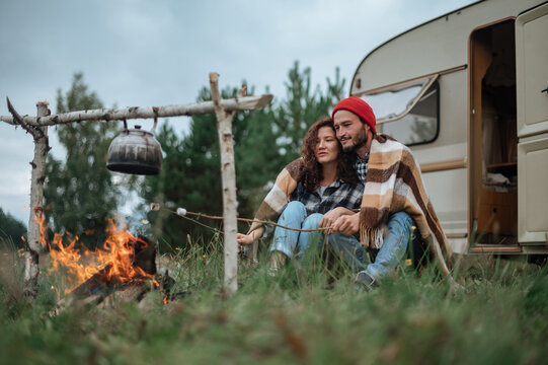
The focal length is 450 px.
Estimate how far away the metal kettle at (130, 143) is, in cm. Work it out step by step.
Edge pixels: (106, 156), (162, 156)
Real span ≈ 29.1 cm
Span in pixels = 162 - 106 = 56 px
Depth = focal length · real span / span in pixels = 450 · 29.1 / 56 = 233.8 cm
